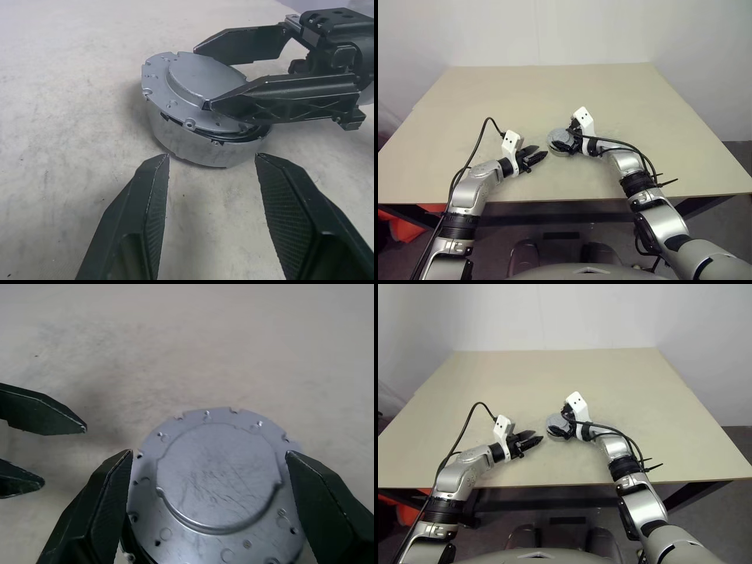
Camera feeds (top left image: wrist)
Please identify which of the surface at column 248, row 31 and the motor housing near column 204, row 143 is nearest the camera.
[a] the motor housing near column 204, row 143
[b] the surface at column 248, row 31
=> a
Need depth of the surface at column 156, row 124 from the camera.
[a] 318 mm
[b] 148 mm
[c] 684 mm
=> b
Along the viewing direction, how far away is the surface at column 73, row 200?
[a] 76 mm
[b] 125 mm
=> b
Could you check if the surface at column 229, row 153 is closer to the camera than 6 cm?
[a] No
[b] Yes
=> a
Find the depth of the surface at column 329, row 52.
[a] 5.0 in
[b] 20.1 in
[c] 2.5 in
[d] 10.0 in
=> a
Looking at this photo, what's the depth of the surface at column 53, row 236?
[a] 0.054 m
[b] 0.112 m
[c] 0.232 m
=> b
